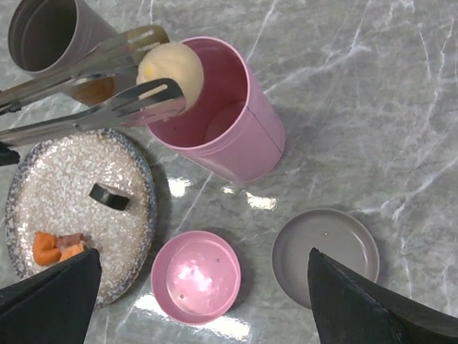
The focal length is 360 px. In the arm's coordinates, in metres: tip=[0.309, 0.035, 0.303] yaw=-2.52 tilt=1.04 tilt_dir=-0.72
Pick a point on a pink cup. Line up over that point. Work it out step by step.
Pink cup: at (233, 134)
Going straight down, the gripper lands at: (305, 258)
Gap right in the picture ≈ -0.036 m
Gap up in the picture ≈ 0.104 m
Picture right, in the arm's axes = (cos(yaw), sin(yaw)) = (cos(-2.52), sin(-2.52)) = (-0.813, -0.582)
Picture up, in the arm's axes = (-sin(yaw), cos(yaw)) = (0.582, -0.813)
Move = gap right * picture right + gap up * picture up = -0.036 * (-0.813, -0.582) + 0.104 * (0.582, -0.813) = (0.090, -0.064) m
Goal = tip + move = (0.309, 0.035) + (0.090, -0.064) = (0.399, -0.029) m
Distance to move = sqrt(0.090^2 + (-0.064)^2) = 0.110 m
Lined up before the move (within 0.02 m)? 0.110 >= 0.02, so no
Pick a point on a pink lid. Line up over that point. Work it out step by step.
Pink lid: at (196, 268)
Going straight down, the gripper lands at: (305, 258)
Gap right in the picture ≈ -0.133 m
Gap up in the picture ≈ -0.013 m
Picture right, in the arm's axes = (cos(yaw), sin(yaw)) = (cos(-2.52), sin(-2.52)) = (-0.813, -0.582)
Picture up, in the arm's axes = (-sin(yaw), cos(yaw)) = (0.582, -0.813)
Move = gap right * picture right + gap up * picture up = -0.133 * (-0.813, -0.582) + (-0.013) * (0.582, -0.813) = (0.101, 0.088) m
Goal = tip + move = (0.309, 0.035) + (0.101, 0.088) = (0.410, 0.123) m
Distance to move = sqrt(0.101^2 + 0.088^2) = 0.134 m
Lined up before the move (within 0.02 m)? 0.134 >= 0.02, so no
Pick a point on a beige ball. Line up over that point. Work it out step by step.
Beige ball: at (172, 60)
Going straight down, the gripper lands at: (305, 258)
Gap right in the picture ≈ -0.060 m
Gap up in the picture ≈ 0.143 m
Picture right, in the arm's axes = (cos(yaw), sin(yaw)) = (cos(-2.52), sin(-2.52)) = (-0.813, -0.582)
Picture up, in the arm's axes = (-sin(yaw), cos(yaw)) = (0.582, -0.813)
Move = gap right * picture right + gap up * picture up = -0.060 * (-0.813, -0.582) + 0.143 * (0.582, -0.813) = (0.132, -0.081) m
Goal = tip + move = (0.309, 0.035) + (0.132, -0.081) = (0.441, -0.046) m
Distance to move = sqrt(0.132^2 + (-0.081)^2) = 0.155 m
Lined up before the move (within 0.02 m)? 0.155 >= 0.02, so no
